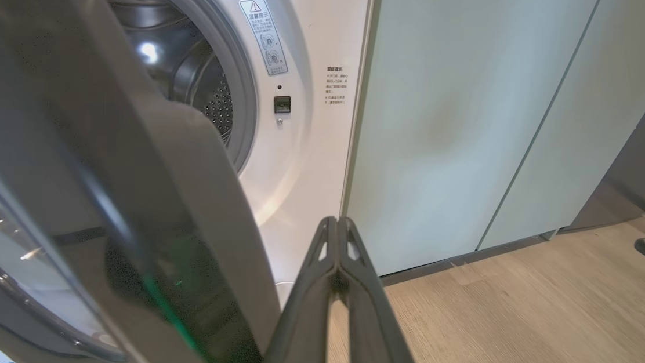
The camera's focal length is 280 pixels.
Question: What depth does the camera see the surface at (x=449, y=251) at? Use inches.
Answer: 27.8

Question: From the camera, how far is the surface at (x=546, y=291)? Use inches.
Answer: 29.4

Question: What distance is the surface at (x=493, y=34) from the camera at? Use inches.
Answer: 16.2

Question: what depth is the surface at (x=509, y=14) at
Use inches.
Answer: 15.8

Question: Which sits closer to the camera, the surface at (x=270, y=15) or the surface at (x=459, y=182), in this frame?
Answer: surface at (x=270, y=15)

